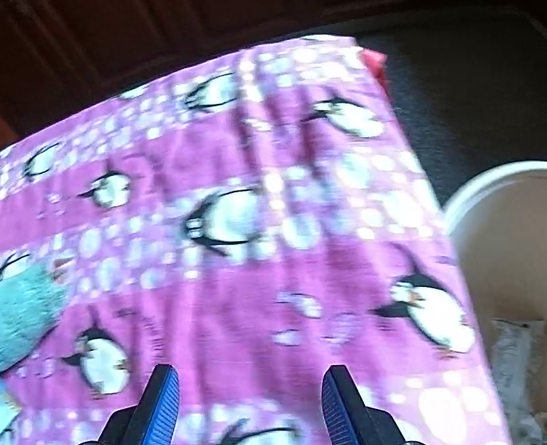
nearer the camera? the point at [375, 435] or the point at [533, 382]
Answer: The point at [375, 435]
How far does the point at [408, 341] lie from the point of view of this shot in inches?
Answer: ~7 inches
Guess how far the point at [470, 102] is from the lens. Answer in inches.
Answer: ~38 inches
Please tell me the depth of the point at [261, 98] as seen from the camera. Answer in inches.
Answer: ~12 inches
Tell me the distance from the viewpoint to the point at [364, 304]. Answer in inches.
Answer: ~7 inches
